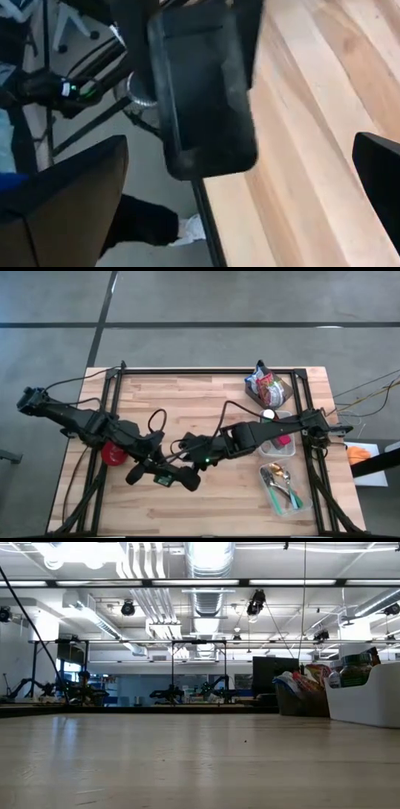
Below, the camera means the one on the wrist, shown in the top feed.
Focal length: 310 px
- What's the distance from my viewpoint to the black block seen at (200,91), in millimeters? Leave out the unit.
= 100
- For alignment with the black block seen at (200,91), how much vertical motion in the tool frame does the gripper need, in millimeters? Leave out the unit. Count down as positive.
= -23
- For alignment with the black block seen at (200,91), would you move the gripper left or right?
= left
